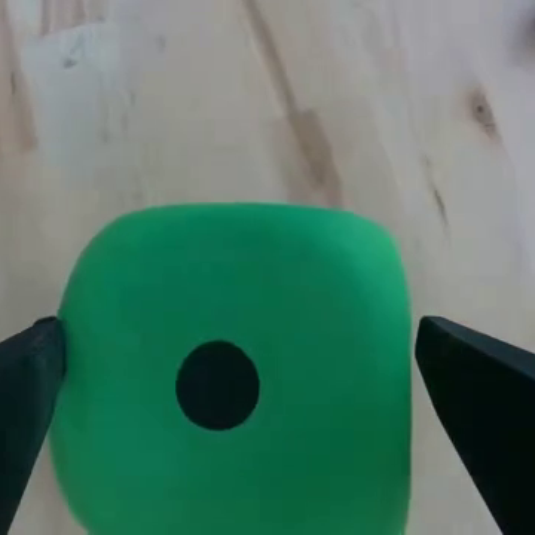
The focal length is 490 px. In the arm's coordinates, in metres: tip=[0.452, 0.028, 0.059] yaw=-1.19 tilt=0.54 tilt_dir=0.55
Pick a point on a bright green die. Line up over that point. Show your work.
Bright green die: at (229, 431)
Spot straight below the gripper: (256, 346)
Offset right in the image ≈ -0.005 m
Offset up in the image ≈ -0.016 m
Image right, in the arm's axes = (cos(yaw), sin(yaw)) = (cos(-1.19), sin(-1.19)) = (0.372, -0.928)
Image up, in the arm's axes = (-sin(yaw), cos(yaw)) = (0.928, 0.372)
Move = offset right * image right + offset up * image up = -0.005 * (0.372, -0.928) + (-0.016) * (0.928, 0.372) = (-0.017, -0.001) m
Target = tip + move = (0.452, 0.028) + (-0.017, -0.001) = (0.435, 0.027) m
Distance to move = sqrt((-0.017)^2 + (-0.001)^2) = 0.017 m
Lined up to begin with (within 0.02 m)? 0.017 < 0.02, so yes
